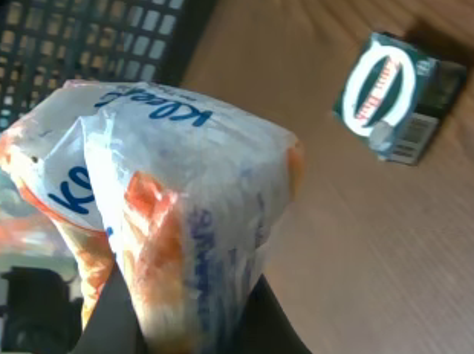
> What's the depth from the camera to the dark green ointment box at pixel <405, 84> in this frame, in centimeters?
It's 27.8 cm away.
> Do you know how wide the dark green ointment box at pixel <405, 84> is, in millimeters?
roughly 64 mm
